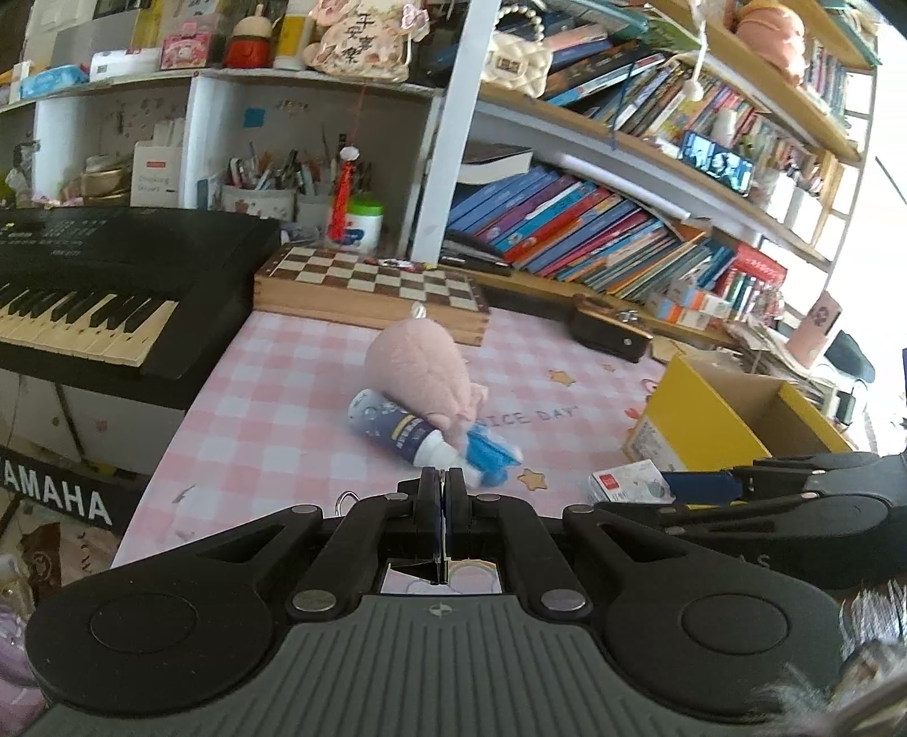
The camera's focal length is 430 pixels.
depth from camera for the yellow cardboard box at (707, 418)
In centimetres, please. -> around 31.1 centimetres
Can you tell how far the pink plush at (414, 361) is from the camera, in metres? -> around 0.340 metres
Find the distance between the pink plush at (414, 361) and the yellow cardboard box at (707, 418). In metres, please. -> around 0.256 metres
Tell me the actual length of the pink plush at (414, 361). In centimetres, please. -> around 10.2 centimetres
